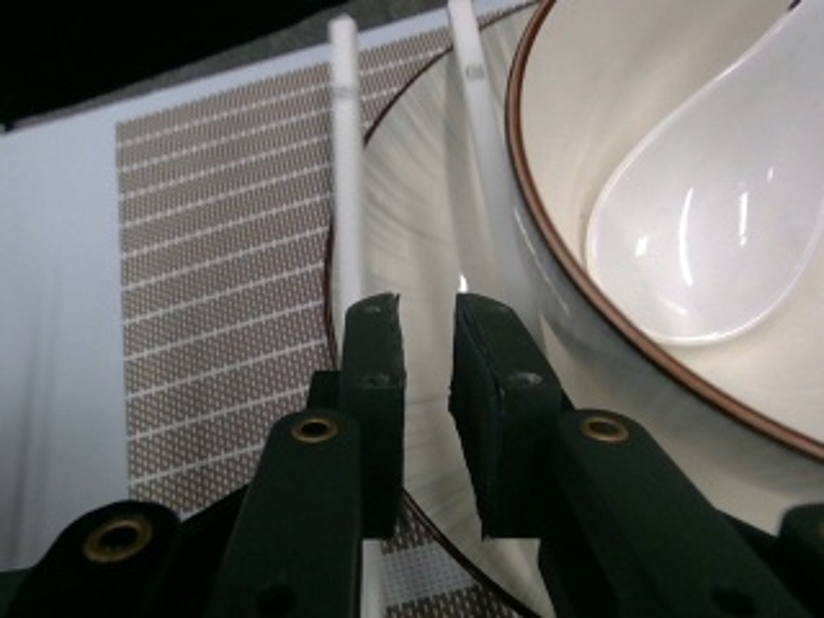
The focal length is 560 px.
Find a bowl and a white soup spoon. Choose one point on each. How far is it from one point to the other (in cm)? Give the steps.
Bowl: pixel (737, 348), depth: about 12.2 cm
White soup spoon: pixel (724, 207), depth: about 11.8 cm
Difference in the image plane: about 3.1 cm
Depth difference = 12.2 - 11.8 = 0.4 cm
Distance = sqrt(difference in the image plane^2 + depth difference^2) = sqrt(3.1^2 + 0.4^2) = 3.1 cm
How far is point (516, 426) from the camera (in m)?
0.070
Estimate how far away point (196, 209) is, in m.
0.192
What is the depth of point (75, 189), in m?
0.206
